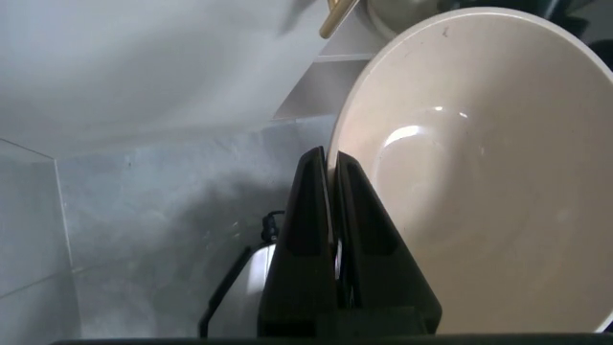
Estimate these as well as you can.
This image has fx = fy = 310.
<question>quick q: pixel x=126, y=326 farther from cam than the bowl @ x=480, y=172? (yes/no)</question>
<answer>Yes.</answer>
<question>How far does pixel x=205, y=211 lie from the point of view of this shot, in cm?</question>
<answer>74.5 cm.</answer>
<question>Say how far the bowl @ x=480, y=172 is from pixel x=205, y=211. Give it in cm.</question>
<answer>66.6 cm.</answer>
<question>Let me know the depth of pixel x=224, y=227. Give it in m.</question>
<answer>0.758 m.</answer>
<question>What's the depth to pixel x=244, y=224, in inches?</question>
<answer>30.5 in.</answer>
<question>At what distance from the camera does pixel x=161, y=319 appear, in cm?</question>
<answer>70.3 cm.</answer>
